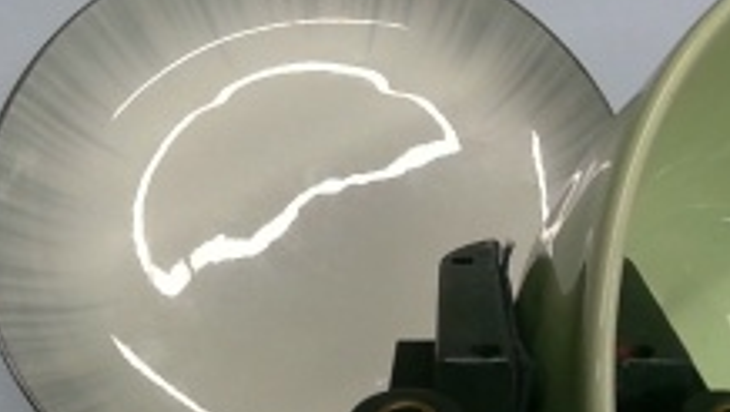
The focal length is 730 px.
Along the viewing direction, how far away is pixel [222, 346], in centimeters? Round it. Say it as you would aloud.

twenty-one centimetres

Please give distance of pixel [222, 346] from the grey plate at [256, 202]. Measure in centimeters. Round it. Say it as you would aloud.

four centimetres

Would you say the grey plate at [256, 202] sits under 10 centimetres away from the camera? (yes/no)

no

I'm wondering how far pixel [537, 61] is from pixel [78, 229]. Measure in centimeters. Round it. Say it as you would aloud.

fifteen centimetres

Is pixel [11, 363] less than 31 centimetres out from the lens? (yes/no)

yes

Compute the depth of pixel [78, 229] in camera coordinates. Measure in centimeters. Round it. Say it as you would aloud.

twenty-one centimetres

